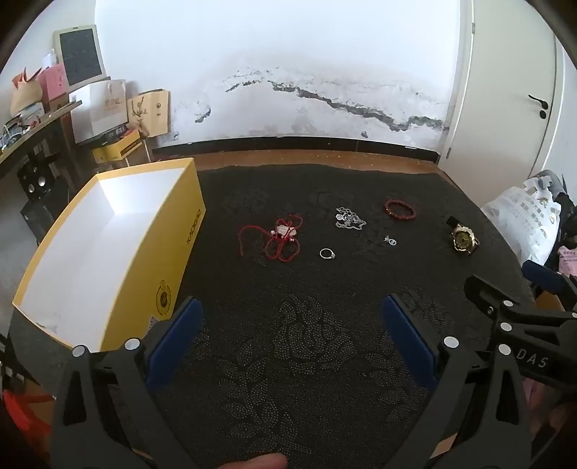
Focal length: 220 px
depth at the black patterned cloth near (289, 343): 9.1 inches.
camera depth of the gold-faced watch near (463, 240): 12.3 inches.
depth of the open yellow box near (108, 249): 12.3 inches.
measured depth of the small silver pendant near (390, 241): 13.6 inches.
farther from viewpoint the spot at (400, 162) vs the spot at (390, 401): The spot at (400, 162).
